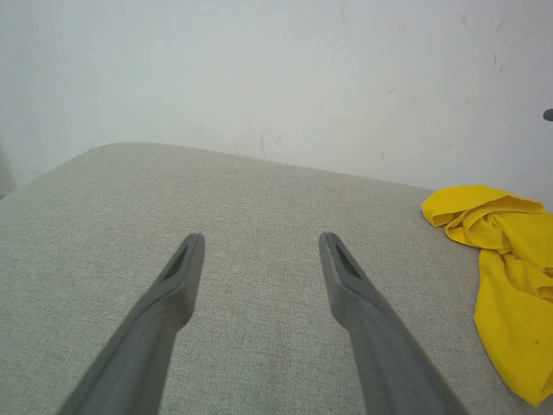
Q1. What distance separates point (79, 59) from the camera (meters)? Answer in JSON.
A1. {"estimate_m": 0.581}

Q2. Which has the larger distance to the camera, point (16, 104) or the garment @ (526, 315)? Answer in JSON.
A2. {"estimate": "point (16, 104)"}

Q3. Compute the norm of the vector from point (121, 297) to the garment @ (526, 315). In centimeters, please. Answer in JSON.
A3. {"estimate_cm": 29.9}

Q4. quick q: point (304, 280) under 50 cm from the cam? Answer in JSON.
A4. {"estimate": true}

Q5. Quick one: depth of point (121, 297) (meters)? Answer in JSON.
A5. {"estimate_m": 0.217}

